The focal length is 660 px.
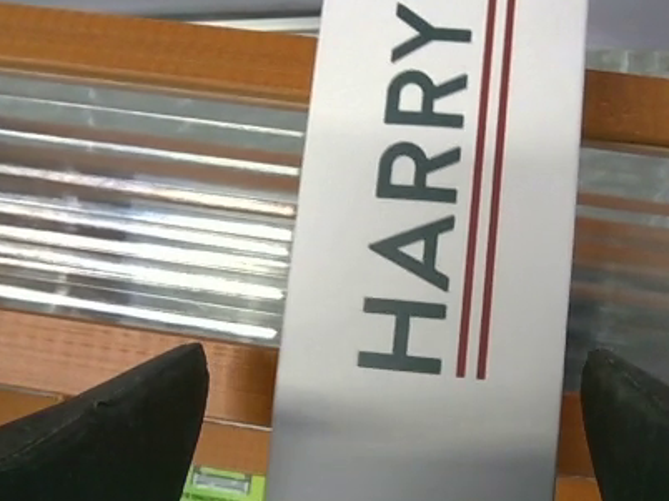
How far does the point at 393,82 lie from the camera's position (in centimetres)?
13.7

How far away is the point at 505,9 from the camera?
0.444 feet

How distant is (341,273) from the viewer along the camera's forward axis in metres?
0.132

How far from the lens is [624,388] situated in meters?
0.112

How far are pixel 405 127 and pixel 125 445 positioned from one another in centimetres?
7.9

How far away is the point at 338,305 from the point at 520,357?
0.122 feet

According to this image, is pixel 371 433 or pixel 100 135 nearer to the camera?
pixel 371 433

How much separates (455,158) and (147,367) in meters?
0.073

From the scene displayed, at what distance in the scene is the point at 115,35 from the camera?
0.621ft

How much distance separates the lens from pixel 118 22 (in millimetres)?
190

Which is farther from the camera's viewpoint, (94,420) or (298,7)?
(298,7)

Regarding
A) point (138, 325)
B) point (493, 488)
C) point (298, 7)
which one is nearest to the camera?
point (493, 488)

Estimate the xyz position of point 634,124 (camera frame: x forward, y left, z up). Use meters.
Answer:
(0.161, -0.077, 0.033)

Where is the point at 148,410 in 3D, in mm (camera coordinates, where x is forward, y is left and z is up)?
(122, 33, -29)

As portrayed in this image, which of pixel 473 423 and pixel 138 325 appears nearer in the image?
pixel 473 423

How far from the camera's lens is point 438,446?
0.123 m

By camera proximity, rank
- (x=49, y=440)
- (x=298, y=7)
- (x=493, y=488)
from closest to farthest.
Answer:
(x=49, y=440) < (x=493, y=488) < (x=298, y=7)

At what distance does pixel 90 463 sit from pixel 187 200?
95 millimetres

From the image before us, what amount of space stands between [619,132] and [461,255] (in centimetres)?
6.6

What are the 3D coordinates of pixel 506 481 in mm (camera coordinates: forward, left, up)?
(120, -33, -44)

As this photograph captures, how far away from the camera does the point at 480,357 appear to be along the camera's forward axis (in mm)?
125

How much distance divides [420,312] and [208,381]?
5.9 centimetres

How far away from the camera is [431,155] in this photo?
0.133 meters
